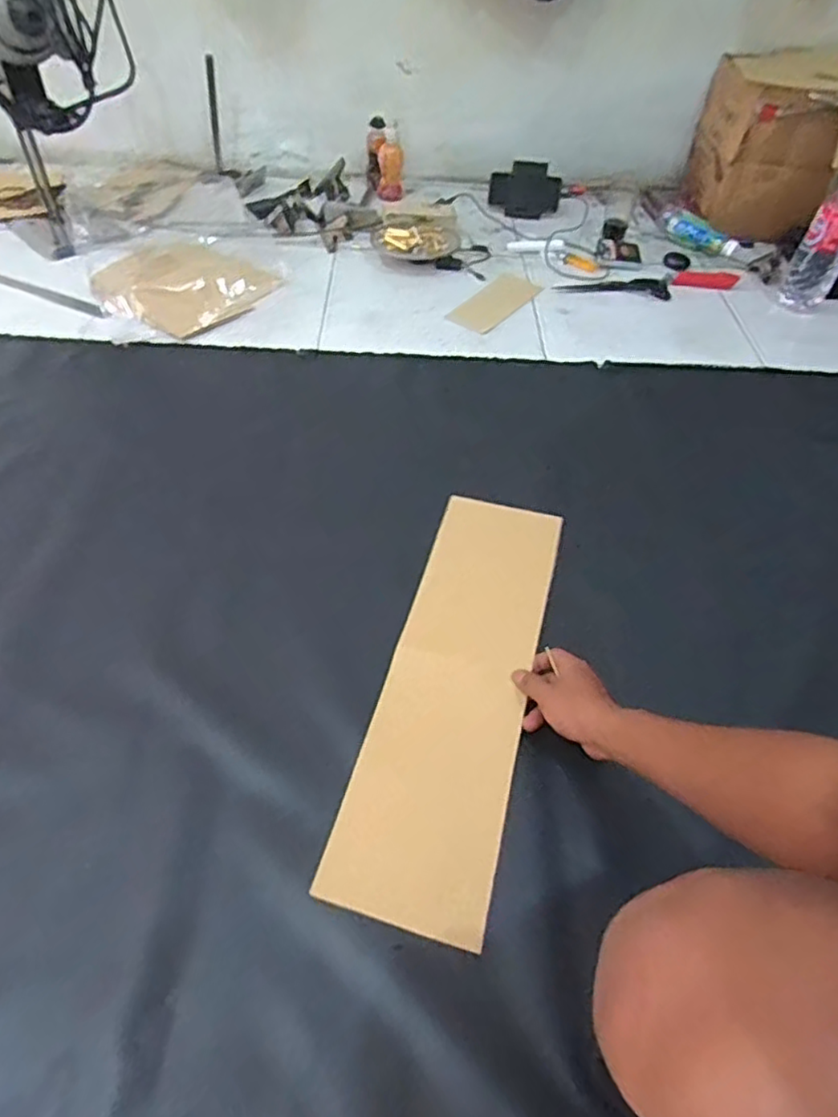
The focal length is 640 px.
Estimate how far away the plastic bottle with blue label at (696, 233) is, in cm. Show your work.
Endpoints: (662, 215), (732, 255)
Physical span ~ 18.1 cm
Span in the image = sqrt((732 - 662)**2 + (255 - 215)**2) = 81 px
Depth = focal length * physical span / span in the image = 640 * 18.1 / 81 = 143.0 cm
